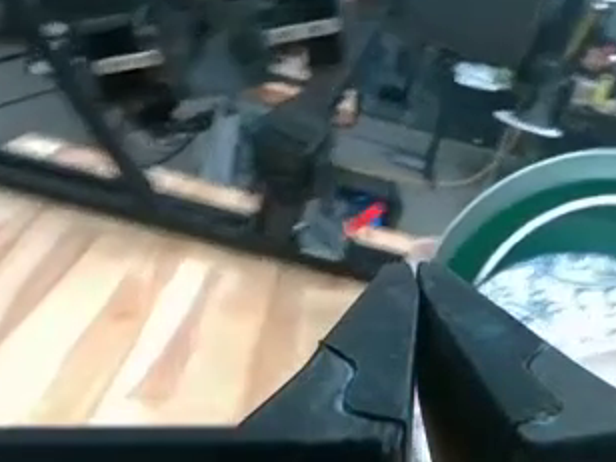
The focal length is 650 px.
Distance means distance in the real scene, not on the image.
Between the spot at pixel column 3, row 179 and the spot at pixel column 373, row 235, the distance is 440 mm.
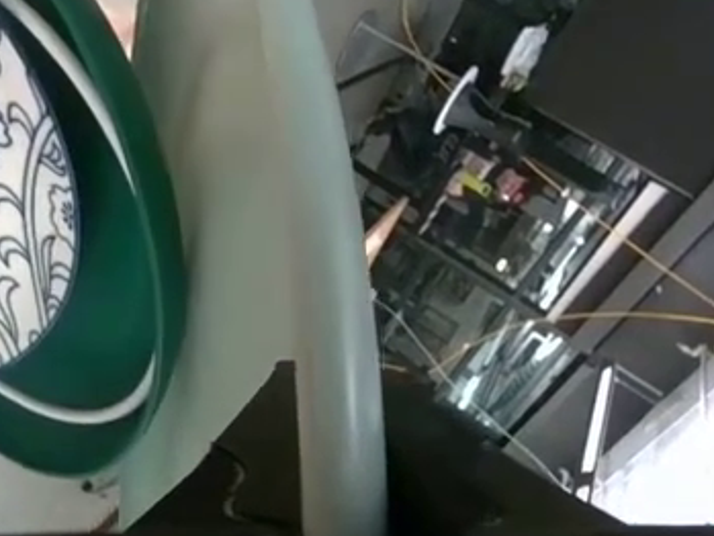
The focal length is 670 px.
Between the spot at pixel column 369, row 475 and the spot at pixel column 140, row 381, the distance is 188 mm.
